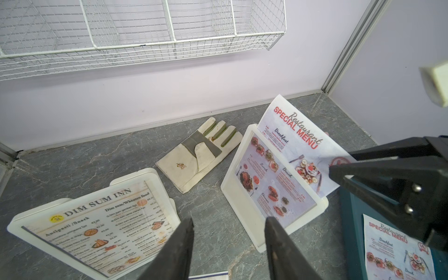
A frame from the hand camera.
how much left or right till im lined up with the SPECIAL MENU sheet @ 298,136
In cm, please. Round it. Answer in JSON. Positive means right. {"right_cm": 9}
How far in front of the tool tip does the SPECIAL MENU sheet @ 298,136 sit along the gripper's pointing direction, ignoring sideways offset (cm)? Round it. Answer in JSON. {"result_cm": 12}
